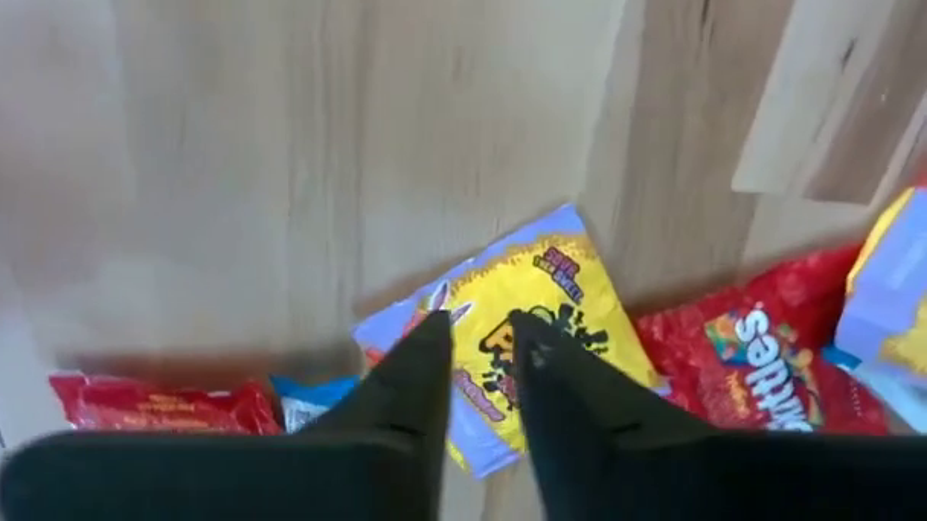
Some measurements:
Which one are the fingertips closer to: the yellow candy packet at (x=538, y=274) or the red packet at (x=109, y=401)?
the yellow candy packet
